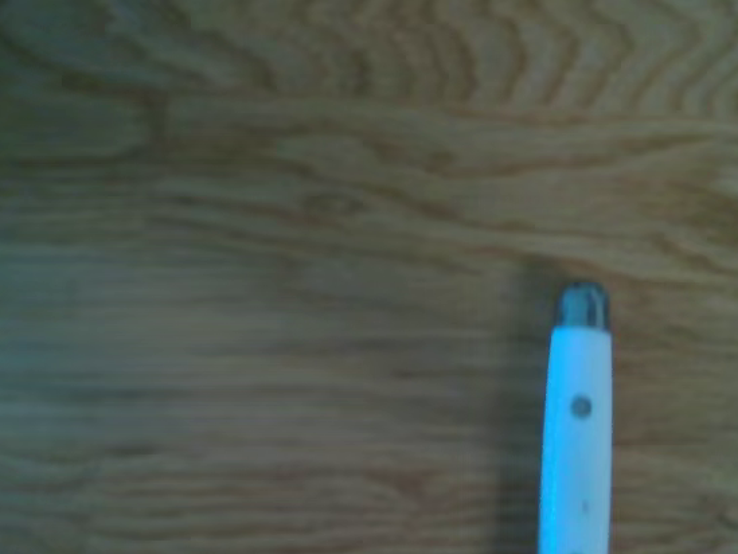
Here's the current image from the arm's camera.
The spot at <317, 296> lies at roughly 23 centimetres from the camera.
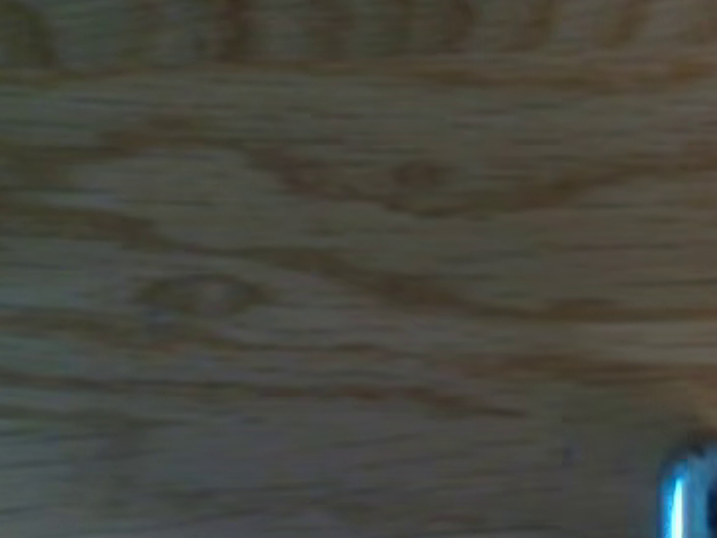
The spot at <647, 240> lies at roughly 16 centimetres from the camera.
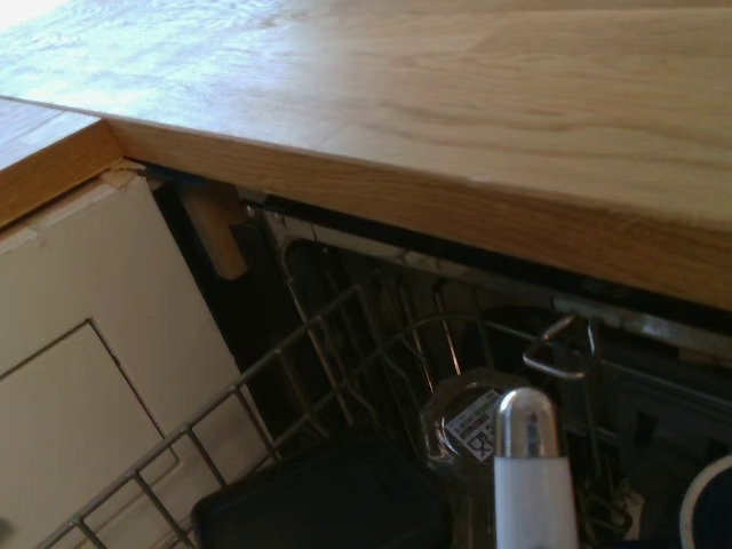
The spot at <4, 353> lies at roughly 36 centimetres from the camera.
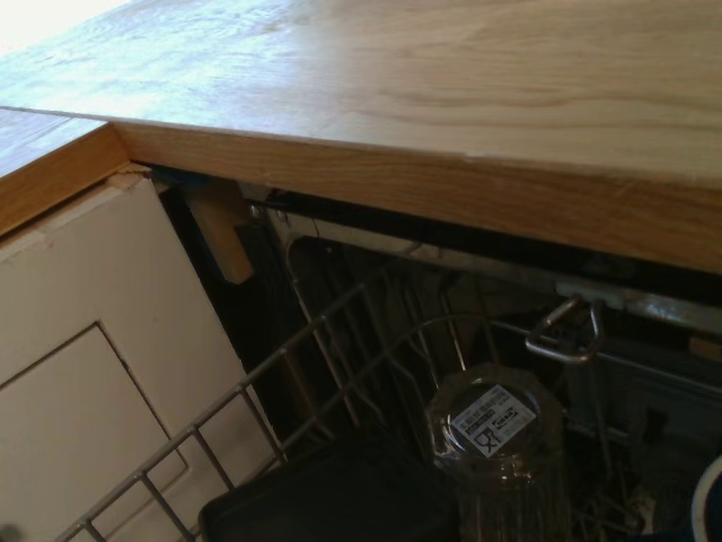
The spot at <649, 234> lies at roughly 18 centimetres from the camera.
